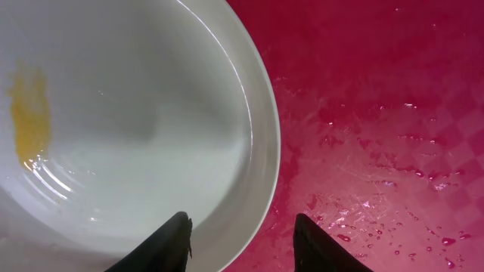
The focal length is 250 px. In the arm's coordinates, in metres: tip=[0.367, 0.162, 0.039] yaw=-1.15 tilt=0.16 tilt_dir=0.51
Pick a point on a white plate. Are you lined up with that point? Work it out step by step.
White plate: pixel (165, 142)
Going straight down, the gripper lands at: (241, 177)
Error right in the image ~ -0.041 m
Error up in the image ~ 0.019 m
Image right, in the arm's axes = (cos(yaw), sin(yaw)) = (cos(-1.15), sin(-1.15)) = (0.408, -0.913)
Image up, in the arm's axes = (-sin(yaw), cos(yaw)) = (0.913, 0.408)
Move = error right * image right + error up * image up = -0.041 * (0.408, -0.913) + 0.019 * (0.913, 0.408) = (0.001, 0.045) m
New position = tip + move = (0.367, 0.162) + (0.001, 0.045) = (0.368, 0.207) m
Length of the move = sqrt(0.001**2 + 0.045**2) = 0.045 m
Lined up (within 0.02 m)? 0.045 >= 0.02, so no
